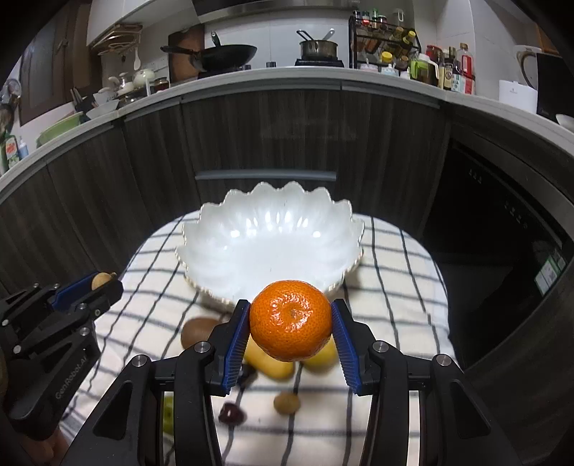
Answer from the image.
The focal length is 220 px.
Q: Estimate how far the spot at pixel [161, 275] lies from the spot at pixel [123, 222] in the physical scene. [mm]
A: around 804 millimeters
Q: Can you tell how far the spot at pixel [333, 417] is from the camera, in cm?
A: around 18.1 centimeters
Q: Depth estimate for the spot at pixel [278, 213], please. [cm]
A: around 43.8 centimeters
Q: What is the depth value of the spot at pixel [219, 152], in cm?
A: around 78.2 centimeters
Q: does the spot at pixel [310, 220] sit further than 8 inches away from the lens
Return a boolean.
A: true
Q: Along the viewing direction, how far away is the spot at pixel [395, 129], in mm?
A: around 625 millimeters
